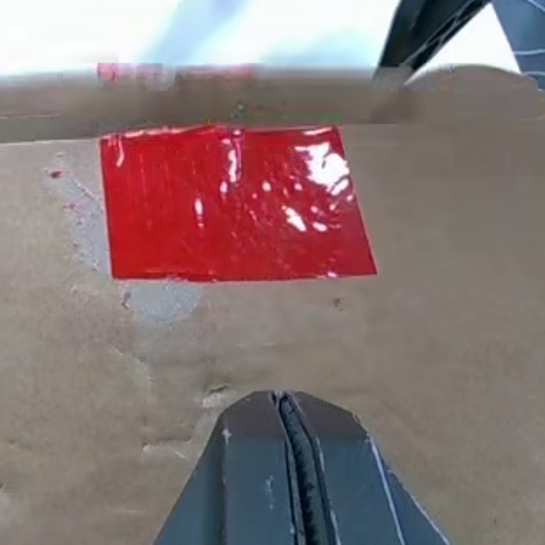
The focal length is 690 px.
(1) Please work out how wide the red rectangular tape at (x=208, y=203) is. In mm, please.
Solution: Maybe 41 mm.
